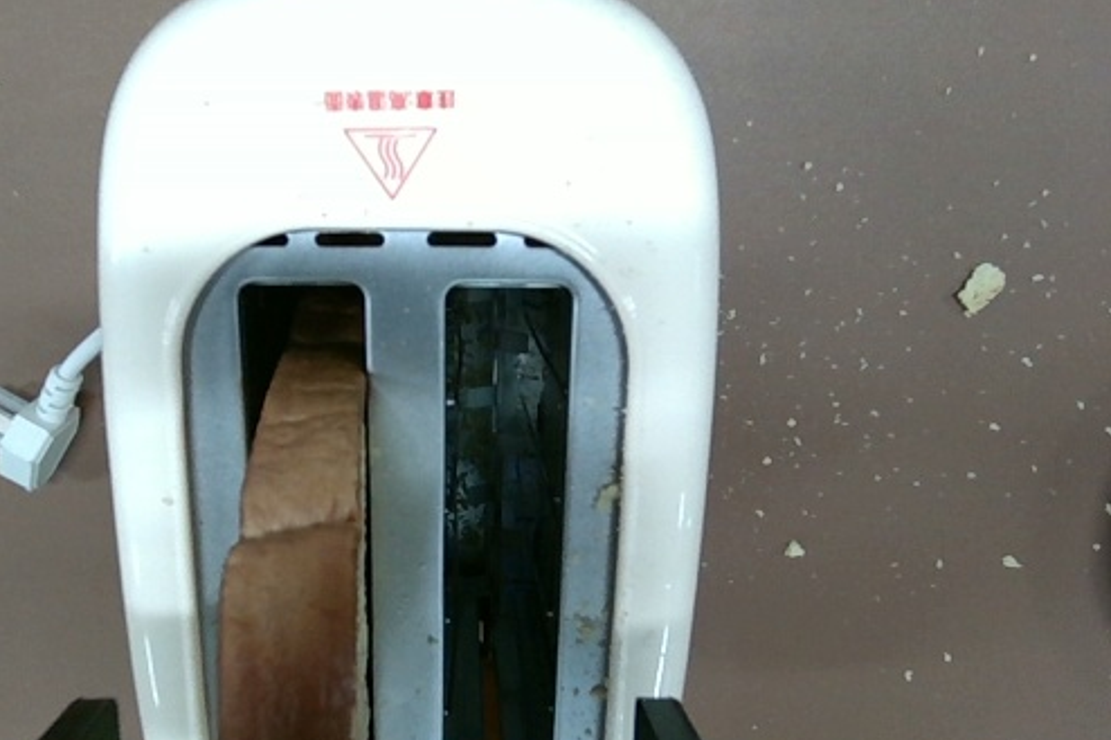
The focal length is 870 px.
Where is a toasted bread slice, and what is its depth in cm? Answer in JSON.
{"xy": [300, 648], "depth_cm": 12.0}
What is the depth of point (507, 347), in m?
0.188
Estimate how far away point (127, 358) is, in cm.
17.6
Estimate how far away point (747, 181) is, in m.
0.320
